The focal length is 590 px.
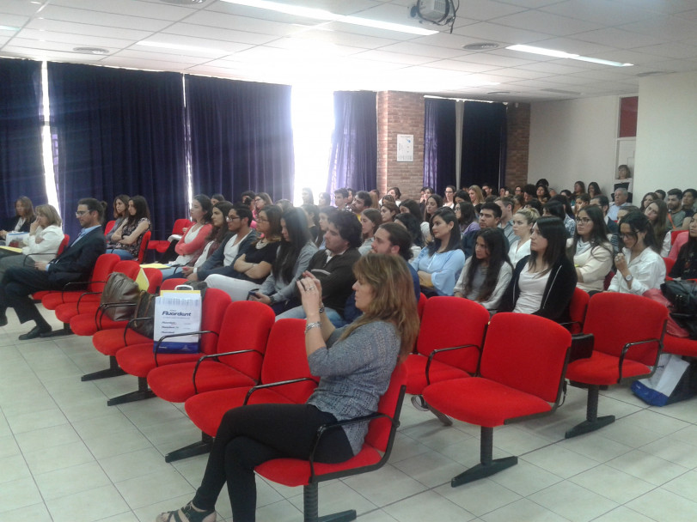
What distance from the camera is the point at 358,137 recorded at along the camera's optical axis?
11.3m

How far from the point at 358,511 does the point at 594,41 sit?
20.8ft

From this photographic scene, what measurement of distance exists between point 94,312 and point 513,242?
3936 millimetres

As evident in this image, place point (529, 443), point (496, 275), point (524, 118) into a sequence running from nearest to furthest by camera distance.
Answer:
point (529, 443)
point (496, 275)
point (524, 118)

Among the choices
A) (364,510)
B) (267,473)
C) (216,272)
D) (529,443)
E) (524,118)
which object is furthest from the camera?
(524,118)

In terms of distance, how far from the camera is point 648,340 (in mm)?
3354

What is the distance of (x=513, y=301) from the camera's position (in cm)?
396

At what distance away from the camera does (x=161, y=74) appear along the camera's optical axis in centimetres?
920

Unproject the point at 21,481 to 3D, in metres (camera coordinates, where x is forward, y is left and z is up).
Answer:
(2.94, 1.63, -1.10)

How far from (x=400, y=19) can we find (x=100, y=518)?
201 inches

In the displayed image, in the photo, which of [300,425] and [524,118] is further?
[524,118]

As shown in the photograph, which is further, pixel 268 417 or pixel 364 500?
pixel 364 500

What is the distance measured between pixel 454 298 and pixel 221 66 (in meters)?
6.55

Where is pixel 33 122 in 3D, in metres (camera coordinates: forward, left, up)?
(8.32, 4.45, 1.96)

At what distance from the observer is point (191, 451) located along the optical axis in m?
3.16

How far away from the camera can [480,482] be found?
2.91 metres

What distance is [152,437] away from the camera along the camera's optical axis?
3.44m

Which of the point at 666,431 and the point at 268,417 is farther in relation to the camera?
the point at 666,431

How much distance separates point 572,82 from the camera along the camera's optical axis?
34.0ft

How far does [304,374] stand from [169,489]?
0.87m

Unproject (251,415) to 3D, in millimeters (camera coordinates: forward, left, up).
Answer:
(2250, 372, -590)

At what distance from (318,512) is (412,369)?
97 centimetres

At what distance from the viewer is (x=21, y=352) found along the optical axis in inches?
200
